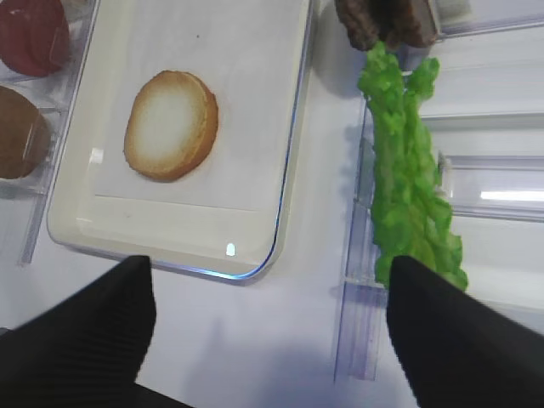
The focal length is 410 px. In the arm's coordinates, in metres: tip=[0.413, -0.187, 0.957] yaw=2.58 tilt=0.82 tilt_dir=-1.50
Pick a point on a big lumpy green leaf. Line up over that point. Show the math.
Big lumpy green leaf: at (410, 216)
Where the gripper would land: (407, 289)
Error right in the picture ≈ 0.030 m
Error up in the picture ≈ 0.024 m
Picture right, in the arm's axes = (cos(yaw), sin(yaw)) = (cos(2.58), sin(2.58)) = (-0.846, 0.533)
Picture up, in the arm's axes = (-sin(yaw), cos(yaw)) = (-0.533, -0.846)
Move = error right · picture right + error up · picture up = 0.030 · (-0.846, 0.533) + 0.024 · (-0.533, -0.846) = (-0.038, -0.004) m
Target = tip + move = (0.413, -0.187) + (-0.038, -0.004) = (0.375, -0.191) m
Length of the move = √((-0.038)² + (-0.004)²) = 0.038 m
Lined up before the move (within 0.02 m)? 0.038 ≥ 0.02, so no
